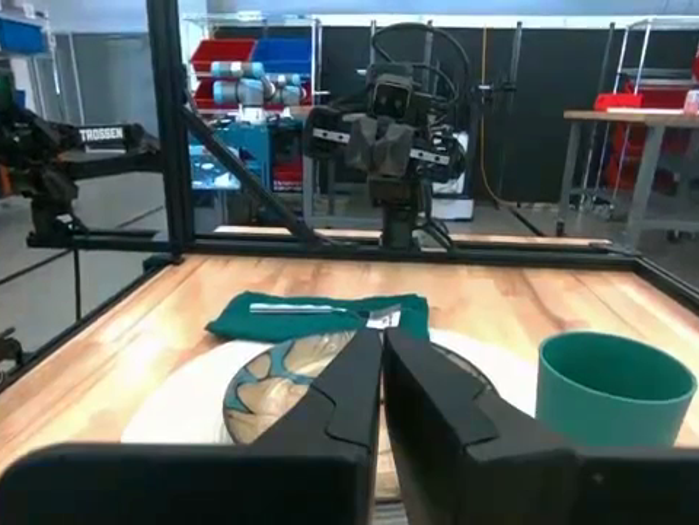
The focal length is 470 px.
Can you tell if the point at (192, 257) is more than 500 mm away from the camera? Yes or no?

yes

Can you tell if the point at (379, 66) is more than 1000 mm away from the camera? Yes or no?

no

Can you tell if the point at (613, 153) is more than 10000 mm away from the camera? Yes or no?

no

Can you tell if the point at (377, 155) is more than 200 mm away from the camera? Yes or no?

yes

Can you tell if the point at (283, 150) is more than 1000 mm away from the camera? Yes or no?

yes

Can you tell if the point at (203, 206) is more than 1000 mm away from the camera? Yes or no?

yes

